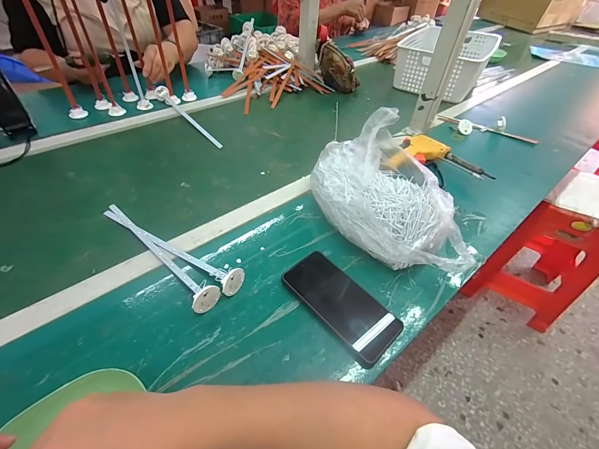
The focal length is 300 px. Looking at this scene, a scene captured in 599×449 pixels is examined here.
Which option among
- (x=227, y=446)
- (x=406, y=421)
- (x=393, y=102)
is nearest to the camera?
(x=227, y=446)

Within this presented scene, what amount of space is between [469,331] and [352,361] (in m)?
1.10

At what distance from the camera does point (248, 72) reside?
93.5 cm

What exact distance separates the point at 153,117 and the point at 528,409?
4.919 ft

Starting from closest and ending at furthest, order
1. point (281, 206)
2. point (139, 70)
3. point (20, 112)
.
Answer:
1. point (281, 206)
2. point (20, 112)
3. point (139, 70)

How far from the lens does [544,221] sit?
101.9 centimetres

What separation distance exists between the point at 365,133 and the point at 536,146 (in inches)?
22.07

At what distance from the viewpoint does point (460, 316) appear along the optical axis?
1259mm

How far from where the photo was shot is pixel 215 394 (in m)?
0.25

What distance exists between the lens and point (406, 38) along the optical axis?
124.5cm

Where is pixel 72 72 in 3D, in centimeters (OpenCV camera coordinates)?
(-63.5, -42.6, 83.0)

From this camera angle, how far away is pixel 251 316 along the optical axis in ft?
1.28

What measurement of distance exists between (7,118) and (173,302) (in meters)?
0.59

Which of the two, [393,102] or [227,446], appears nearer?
[227,446]

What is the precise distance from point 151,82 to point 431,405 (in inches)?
52.56

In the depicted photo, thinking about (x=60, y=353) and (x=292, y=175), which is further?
(x=292, y=175)

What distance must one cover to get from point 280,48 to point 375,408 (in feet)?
3.50

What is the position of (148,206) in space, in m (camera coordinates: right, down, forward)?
(-0.278, -0.034, 0.545)

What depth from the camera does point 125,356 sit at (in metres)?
0.35

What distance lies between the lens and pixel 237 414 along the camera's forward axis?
0.25 meters

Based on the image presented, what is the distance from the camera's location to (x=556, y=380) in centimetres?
110.1

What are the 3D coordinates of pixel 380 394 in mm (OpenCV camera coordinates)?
(77, 163, 284)

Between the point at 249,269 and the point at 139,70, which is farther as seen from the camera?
the point at 139,70
